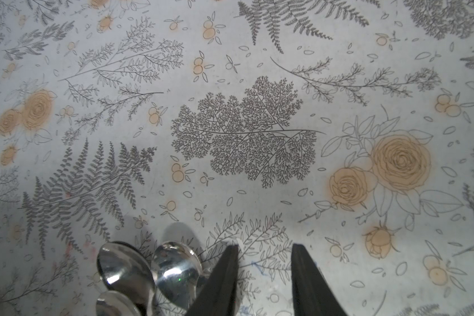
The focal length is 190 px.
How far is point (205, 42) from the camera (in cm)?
18.3
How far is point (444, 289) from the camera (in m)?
0.12
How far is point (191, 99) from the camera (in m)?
0.18
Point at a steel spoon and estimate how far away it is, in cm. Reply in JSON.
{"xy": [114, 304], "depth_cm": 14.4}
